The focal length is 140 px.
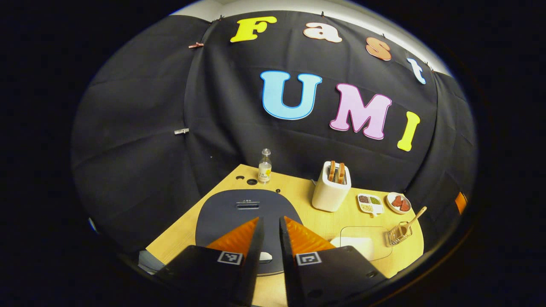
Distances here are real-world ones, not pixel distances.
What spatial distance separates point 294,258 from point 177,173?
940 mm

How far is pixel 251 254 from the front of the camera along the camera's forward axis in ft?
0.23

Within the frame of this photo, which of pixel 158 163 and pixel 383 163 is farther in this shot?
pixel 383 163

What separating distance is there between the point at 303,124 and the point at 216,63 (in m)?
0.70

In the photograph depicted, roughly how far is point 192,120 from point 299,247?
0.95m

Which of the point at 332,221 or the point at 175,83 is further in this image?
the point at 175,83

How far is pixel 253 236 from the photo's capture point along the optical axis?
0.10 m

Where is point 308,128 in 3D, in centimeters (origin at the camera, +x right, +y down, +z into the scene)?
(18.9, -17.1, 69.6)

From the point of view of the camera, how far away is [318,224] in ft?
1.48

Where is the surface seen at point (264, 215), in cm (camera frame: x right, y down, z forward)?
(-1.8, 14.2, 26.1)

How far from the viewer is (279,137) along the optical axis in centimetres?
74.7

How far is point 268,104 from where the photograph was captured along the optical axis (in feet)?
2.25

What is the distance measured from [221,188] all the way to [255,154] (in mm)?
315

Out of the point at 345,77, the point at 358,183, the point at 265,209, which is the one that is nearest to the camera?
the point at 265,209

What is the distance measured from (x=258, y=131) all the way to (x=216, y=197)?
539 mm

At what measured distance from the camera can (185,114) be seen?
2.386 feet

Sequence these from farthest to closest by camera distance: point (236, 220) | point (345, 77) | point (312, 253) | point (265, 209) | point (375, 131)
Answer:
point (375, 131)
point (345, 77)
point (265, 209)
point (236, 220)
point (312, 253)

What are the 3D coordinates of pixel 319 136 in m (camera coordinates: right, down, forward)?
(0.251, -0.124, 0.699)

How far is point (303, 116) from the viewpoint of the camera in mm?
673

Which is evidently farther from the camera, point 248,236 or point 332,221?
point 332,221

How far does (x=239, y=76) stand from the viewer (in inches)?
25.66

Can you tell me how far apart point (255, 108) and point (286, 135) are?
0.24 m

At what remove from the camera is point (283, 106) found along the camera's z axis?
0.67 metres
